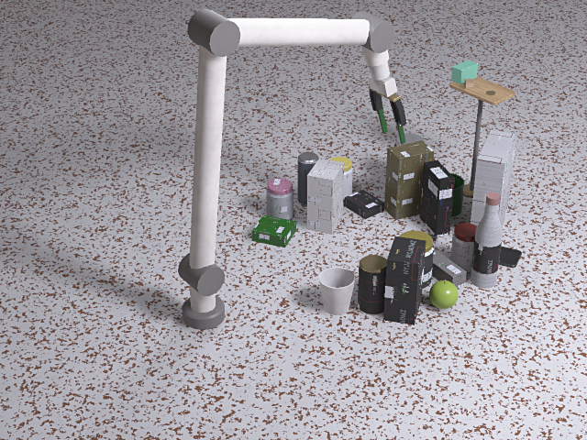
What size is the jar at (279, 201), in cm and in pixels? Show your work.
Real span ≈ 9.8 cm
Edges: (279, 178), (279, 217)
Apparent span = 217 - 178 = 39 px
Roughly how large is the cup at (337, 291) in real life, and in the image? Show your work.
Real span ≈ 10.6 cm
Edges: (337, 267), (337, 314)
Apparent span = 314 - 267 = 47 px
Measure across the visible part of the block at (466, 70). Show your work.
Real span ≈ 7.0 cm
Edges: (451, 77), (477, 67)
Apparent span = √((477 - 451)² + (77 - 67)²) = 28 px
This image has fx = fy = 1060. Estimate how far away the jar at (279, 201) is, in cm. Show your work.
Depth = focal length · real span / apparent span = 1060 · 9.8 / 39 = 266.4 cm
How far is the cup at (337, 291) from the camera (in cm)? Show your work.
Depth = focal length · real span / apparent span = 1060 · 10.6 / 47 = 239.1 cm
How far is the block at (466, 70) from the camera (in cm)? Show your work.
Depth = focal length · real span / apparent span = 1060 · 7.0 / 28 = 265.0 cm
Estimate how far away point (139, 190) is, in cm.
280.5
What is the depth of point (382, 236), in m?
2.619
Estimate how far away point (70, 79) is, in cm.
338.0
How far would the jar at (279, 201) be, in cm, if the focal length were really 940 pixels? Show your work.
Depth = focal length · real span / apparent span = 940 · 9.8 / 39 = 236.2 cm
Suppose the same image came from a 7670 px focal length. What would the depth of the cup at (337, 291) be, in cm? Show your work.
Depth = focal length · real span / apparent span = 7670 · 10.6 / 47 = 1729.8 cm
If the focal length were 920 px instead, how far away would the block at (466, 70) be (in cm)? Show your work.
Depth = focal length · real span / apparent span = 920 · 7.0 / 28 = 230.0 cm
